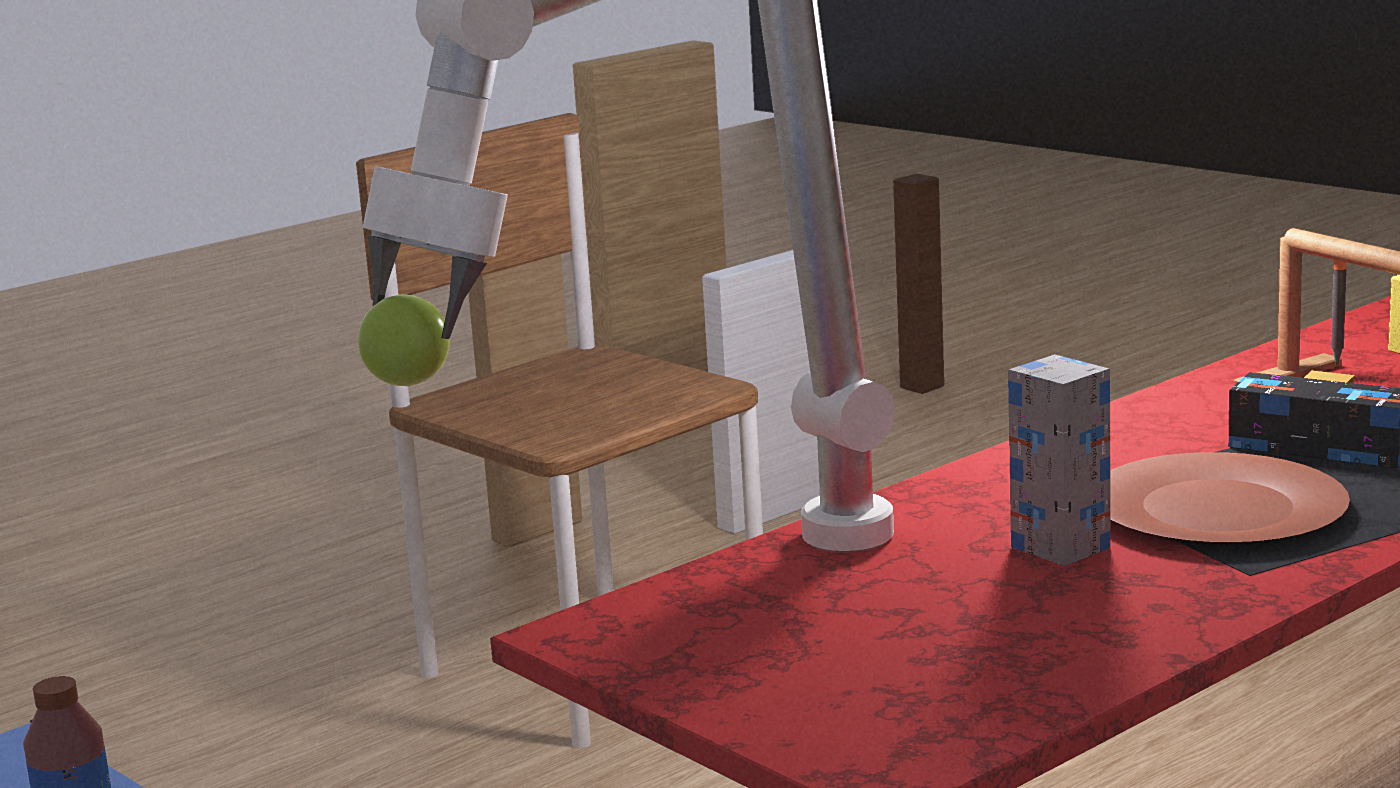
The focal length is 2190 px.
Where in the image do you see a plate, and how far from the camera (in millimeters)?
[1224,497], 2352 millimeters

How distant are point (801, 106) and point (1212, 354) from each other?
2988mm

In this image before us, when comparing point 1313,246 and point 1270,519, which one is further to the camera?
point 1313,246

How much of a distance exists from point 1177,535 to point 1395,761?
1.041 metres

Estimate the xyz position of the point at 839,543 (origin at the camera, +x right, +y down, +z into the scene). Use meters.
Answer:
(0.145, 0.155, 2.273)

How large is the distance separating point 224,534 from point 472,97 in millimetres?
2458

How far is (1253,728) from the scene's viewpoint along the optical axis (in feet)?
10.470

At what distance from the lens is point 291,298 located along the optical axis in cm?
588.1

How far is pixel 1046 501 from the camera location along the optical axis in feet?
7.244

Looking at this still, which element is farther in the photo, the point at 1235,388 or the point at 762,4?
the point at 1235,388

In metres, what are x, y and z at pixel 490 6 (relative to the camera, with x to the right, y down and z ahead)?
(-0.181, -0.335, 1.892)

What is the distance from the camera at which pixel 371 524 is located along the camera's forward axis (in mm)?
4209

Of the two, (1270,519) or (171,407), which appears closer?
(1270,519)

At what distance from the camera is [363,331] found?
75.89 inches

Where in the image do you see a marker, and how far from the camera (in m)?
(1338,309), 2.649 m

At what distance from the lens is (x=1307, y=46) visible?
634.1cm

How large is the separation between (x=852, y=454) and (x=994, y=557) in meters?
0.180

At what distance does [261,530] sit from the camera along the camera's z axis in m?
4.214

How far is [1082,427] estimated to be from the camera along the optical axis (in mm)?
2182
